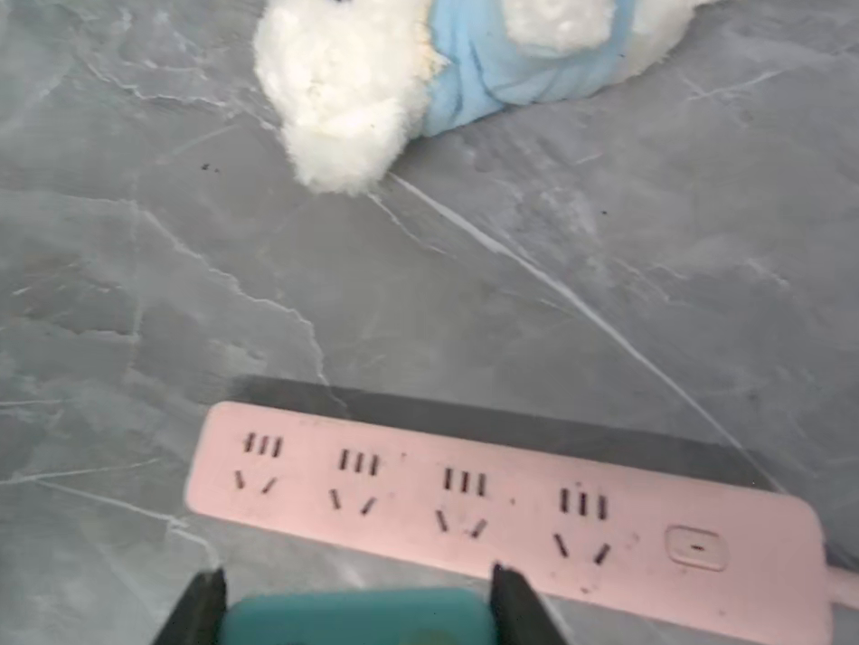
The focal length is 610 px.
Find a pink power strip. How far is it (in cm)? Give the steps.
Position in the image: (672, 548)
Endpoints: (201, 437), (826, 581)
Size in the image = √((826 - 201)² + (581 - 437)²) = 641 px
True size ≈ 22.2 cm
Depth = focal length × true size / size in the image = 610 × 22.2 / 641 = 21.1 cm
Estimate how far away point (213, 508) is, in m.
0.247
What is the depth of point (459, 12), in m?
0.254
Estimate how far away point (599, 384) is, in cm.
25.8
